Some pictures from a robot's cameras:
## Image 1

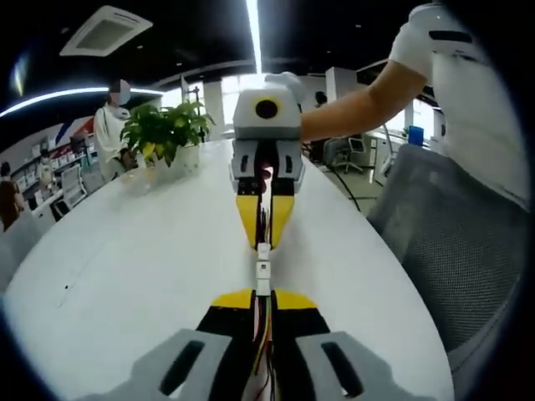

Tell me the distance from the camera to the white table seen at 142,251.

26 cm

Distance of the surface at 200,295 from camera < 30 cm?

yes

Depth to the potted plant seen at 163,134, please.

50 cm

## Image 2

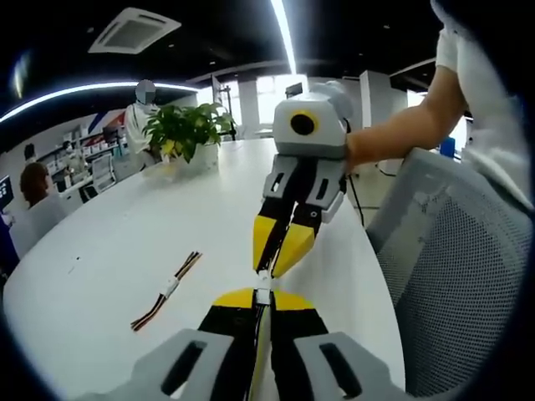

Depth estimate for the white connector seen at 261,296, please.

12 cm

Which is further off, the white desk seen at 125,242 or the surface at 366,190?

the surface at 366,190

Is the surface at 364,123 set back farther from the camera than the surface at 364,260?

yes

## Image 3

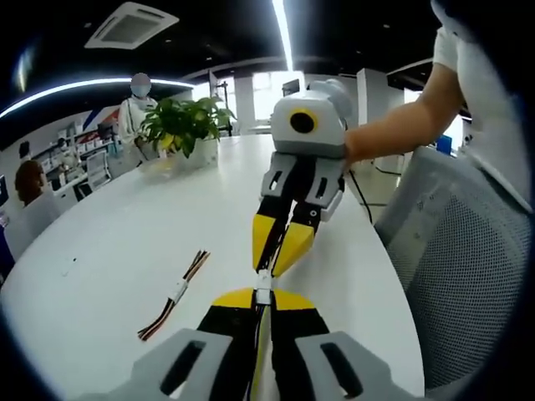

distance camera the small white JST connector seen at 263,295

12 cm

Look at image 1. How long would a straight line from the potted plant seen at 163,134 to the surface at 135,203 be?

26 cm

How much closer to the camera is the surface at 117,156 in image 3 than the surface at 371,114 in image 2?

154 cm

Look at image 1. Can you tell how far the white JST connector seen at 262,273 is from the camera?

13 cm

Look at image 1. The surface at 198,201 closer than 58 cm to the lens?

yes

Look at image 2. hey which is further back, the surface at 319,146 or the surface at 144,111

the surface at 144,111

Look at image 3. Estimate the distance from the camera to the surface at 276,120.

16 cm

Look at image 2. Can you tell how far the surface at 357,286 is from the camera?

18 cm

